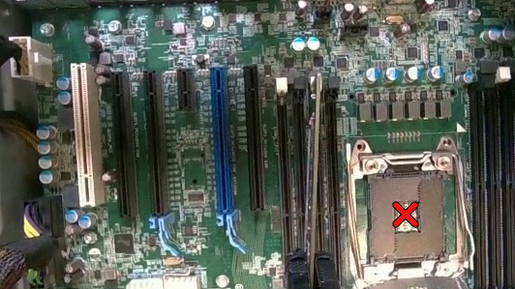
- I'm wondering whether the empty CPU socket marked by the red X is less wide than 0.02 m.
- no
